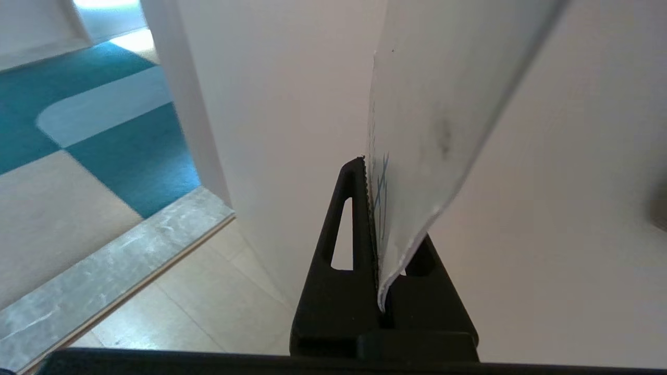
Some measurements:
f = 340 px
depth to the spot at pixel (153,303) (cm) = 107.3
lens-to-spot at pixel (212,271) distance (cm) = 112.9
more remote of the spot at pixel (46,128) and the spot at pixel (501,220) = spot at pixel (46,128)
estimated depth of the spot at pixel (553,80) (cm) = 17.7
